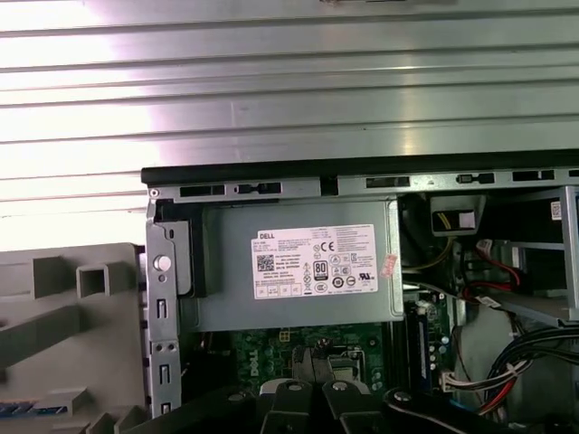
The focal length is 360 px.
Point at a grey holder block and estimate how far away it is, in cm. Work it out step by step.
Position in the image: (107, 279)
Opposite edges: (77, 282), (126, 277)
Span in pixels = √((126 − 77)² + (282 − 277)²) = 49 px
True span ≈ 4.5 cm
Distance = focal length × true span ÷ span in pixels = 360 × 4.5 ÷ 49 = 33.1 cm
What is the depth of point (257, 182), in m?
0.215
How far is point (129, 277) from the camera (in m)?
0.371
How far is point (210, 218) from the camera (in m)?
0.222
